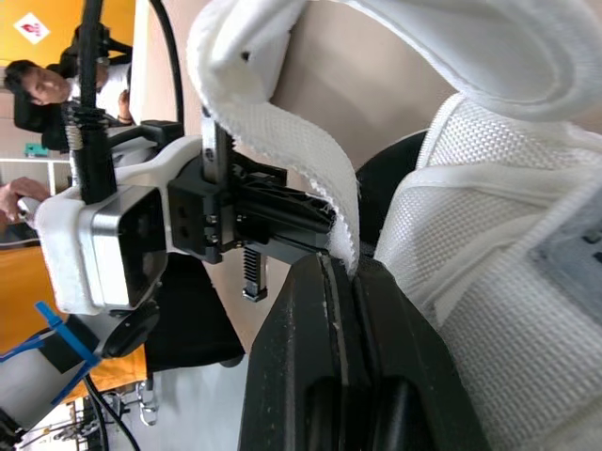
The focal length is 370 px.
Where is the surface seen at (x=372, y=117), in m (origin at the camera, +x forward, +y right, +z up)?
(0.195, 0.037, 0.058)

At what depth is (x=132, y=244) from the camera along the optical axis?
0.140 metres

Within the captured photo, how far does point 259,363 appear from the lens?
62 millimetres

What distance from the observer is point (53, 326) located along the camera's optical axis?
320 mm

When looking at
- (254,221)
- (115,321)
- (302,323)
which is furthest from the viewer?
(115,321)

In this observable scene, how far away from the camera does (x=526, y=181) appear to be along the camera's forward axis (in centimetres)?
8.3

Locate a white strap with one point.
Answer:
[283, 141]

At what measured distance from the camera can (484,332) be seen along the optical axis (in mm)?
72

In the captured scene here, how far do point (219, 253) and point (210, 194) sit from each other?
0.030m

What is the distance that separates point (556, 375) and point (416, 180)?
65mm

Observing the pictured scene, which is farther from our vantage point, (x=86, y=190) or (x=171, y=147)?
(x=171, y=147)

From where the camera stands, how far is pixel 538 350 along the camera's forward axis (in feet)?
0.214

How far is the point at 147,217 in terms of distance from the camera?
154mm

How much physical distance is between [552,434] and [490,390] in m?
0.011

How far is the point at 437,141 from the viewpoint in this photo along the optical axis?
0.113 metres

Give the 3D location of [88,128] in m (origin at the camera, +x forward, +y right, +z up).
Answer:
(0.128, -0.074, 0.035)

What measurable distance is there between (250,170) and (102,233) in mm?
84

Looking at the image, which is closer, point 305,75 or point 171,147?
point 171,147
